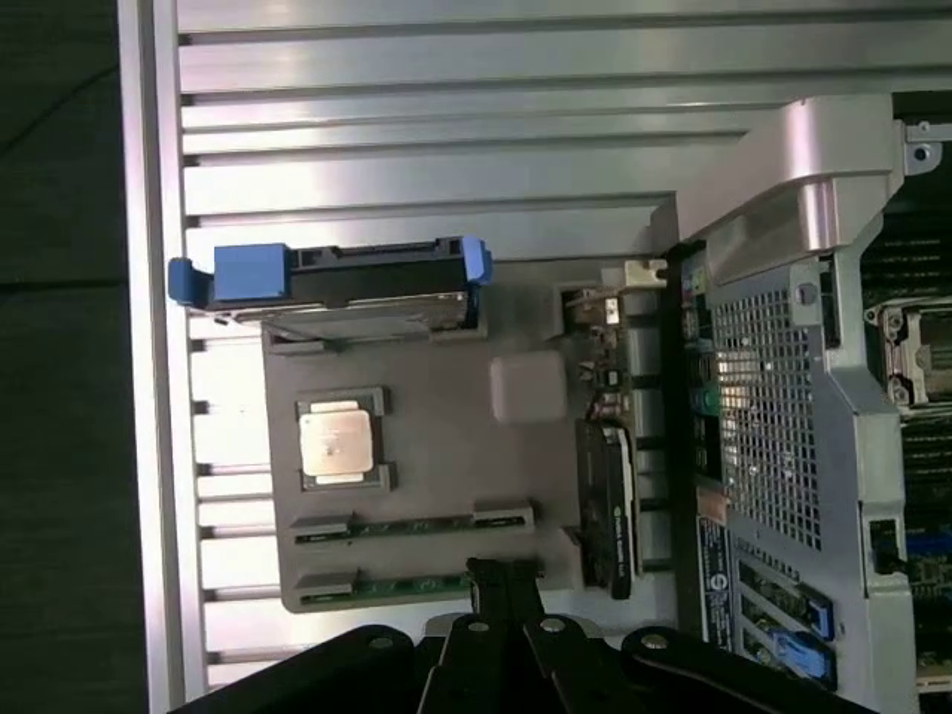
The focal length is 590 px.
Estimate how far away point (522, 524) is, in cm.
34.8
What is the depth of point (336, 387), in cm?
36.5
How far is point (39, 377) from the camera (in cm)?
119.1
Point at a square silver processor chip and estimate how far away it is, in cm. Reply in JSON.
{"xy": [335, 435], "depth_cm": 35.2}
